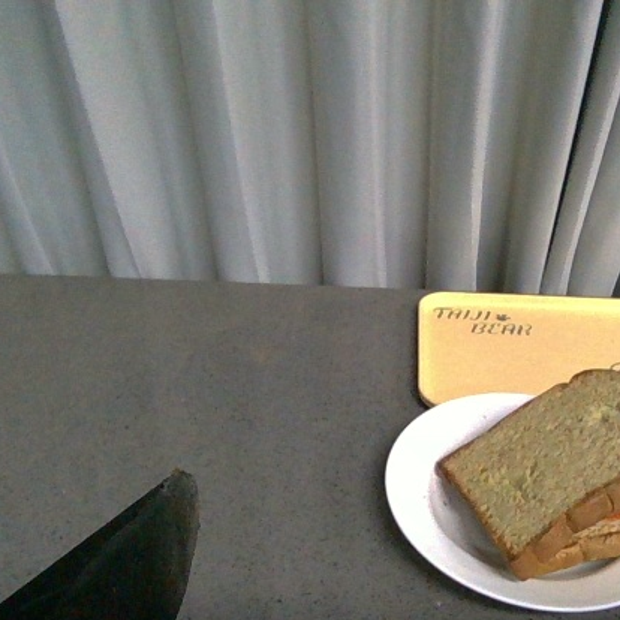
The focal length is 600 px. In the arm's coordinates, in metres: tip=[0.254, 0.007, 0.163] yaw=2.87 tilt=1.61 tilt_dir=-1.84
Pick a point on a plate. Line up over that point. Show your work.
Plate: at (502, 583)
Where the gripper would land: below the image
Offset right in the image ≈ 0.069 m
Offset up in the image ≈ 0.167 m
Image right, in the arm's axes = (cos(yaw), sin(yaw)) = (cos(2.87), sin(2.87)) = (-0.963, 0.268)
Image up, in the arm's axes = (-sin(yaw), cos(yaw)) = (-0.268, -0.963)
Move = offset right × image right + offset up × image up = 0.069 × (-0.963, 0.268) + 0.167 × (-0.268, -0.963) = (-0.111, -0.142) m
Goal = tip + move = (0.254, 0.007) + (-0.111, -0.142) = (0.143, -0.135) m
Distance to move = √((-0.111)² + (-0.142)²) = 0.180 m
Lined up to begin with (within 0.02 m)? 0.180 ≥ 0.02, so no
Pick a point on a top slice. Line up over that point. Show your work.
Top slice: at (559, 448)
Where the gripper would land: below the image
Offset right in the image ≈ 0.111 m
Offset up in the image ≈ 0.233 m
Image right, in the arm's axes = (cos(yaw), sin(yaw)) = (cos(2.87), sin(2.87)) = (-0.963, 0.268)
Image up, in the arm's axes = (-sin(yaw), cos(yaw)) = (-0.268, -0.963)
Move = offset right × image right + offset up × image up = 0.111 × (-0.963, 0.268) + 0.233 × (-0.268, -0.963) = (-0.169, -0.195) m
Goal = tip + move = (0.254, 0.007) + (-0.169, -0.195) = (0.085, -0.188) m
Distance to move = √((-0.169)² + (-0.195)²) = 0.258 m
Lined up to begin with (within 0.02 m)? 0.258 ≥ 0.02, so no
